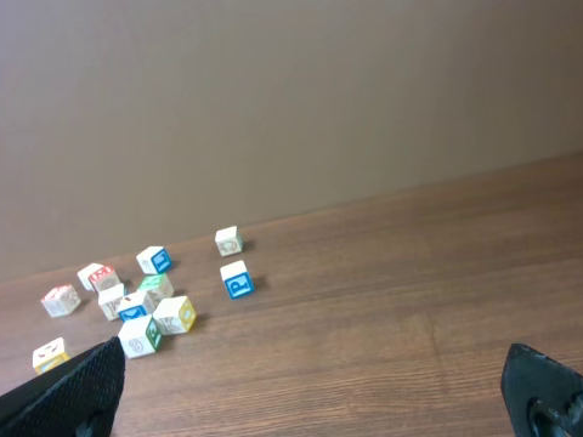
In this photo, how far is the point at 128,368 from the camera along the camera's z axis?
1.333 ft

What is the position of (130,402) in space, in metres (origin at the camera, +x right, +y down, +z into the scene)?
(-0.144, 0.165, 0.360)

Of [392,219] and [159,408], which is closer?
[159,408]

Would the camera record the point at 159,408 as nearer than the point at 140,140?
Yes

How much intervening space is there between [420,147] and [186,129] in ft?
1.16

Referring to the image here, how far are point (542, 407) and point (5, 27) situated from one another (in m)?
0.71

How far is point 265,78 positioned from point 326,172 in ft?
0.54

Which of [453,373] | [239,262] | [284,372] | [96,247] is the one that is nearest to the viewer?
[453,373]

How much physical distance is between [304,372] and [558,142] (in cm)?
52.1

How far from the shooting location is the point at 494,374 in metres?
0.28

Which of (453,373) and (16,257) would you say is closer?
(453,373)

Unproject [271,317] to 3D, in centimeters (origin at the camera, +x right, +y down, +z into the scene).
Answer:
(-2.1, 10.5, 42.0)

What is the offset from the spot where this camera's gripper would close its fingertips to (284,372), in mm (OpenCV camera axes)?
(-11, 99, 249)

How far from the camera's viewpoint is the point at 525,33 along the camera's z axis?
20.19 inches

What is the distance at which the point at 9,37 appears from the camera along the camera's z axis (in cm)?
55.6

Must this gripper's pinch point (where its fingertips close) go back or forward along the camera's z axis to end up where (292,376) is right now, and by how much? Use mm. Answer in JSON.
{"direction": "forward", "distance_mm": 241}

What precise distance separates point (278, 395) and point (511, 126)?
504 millimetres

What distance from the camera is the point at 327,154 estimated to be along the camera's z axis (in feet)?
1.97

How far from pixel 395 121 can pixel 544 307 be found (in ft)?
1.10

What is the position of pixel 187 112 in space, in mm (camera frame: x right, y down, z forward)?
(-151, -156, 585)

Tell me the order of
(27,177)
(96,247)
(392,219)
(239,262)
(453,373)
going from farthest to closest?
(96,247), (27,177), (392,219), (239,262), (453,373)

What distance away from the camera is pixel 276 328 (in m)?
0.40

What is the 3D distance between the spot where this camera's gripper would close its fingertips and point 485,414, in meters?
0.23

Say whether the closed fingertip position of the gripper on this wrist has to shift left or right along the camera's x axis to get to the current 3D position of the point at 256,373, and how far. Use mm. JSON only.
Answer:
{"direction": "left", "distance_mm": 35}

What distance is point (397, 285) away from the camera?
16.13 inches

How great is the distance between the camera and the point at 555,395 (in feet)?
0.24

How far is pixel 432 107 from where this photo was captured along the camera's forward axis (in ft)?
1.84
